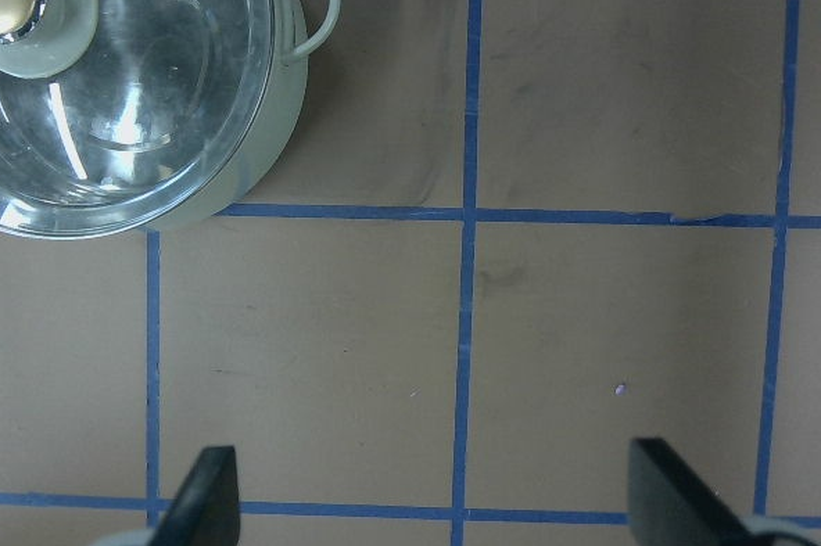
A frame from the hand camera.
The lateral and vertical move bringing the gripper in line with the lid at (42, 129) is 216 mm left and 91 mm up.
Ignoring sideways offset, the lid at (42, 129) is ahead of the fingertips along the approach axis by 235 mm.
